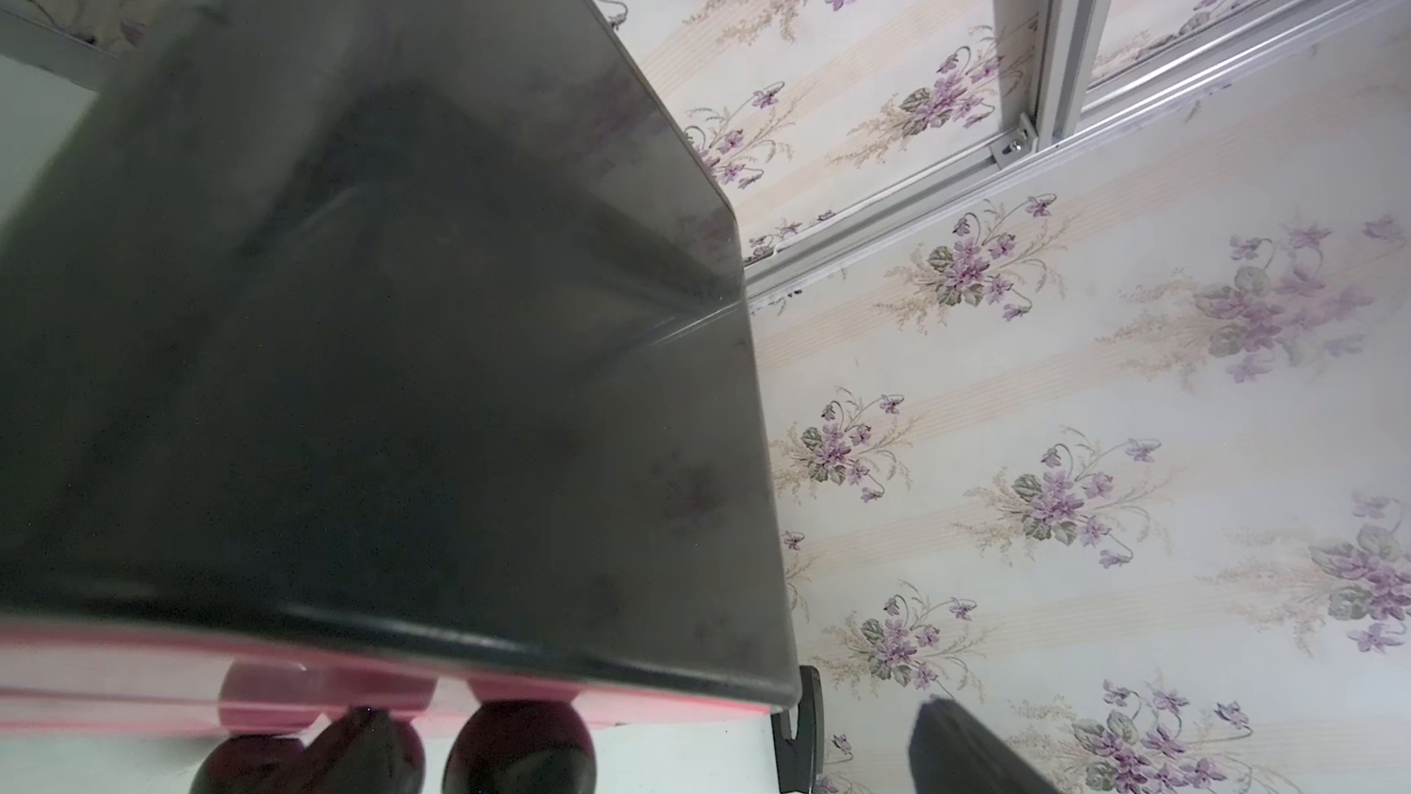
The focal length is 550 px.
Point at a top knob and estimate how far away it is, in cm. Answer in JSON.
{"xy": [520, 783], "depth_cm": 10.2}
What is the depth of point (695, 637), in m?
0.124
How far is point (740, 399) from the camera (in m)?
0.183
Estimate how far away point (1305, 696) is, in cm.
45.0
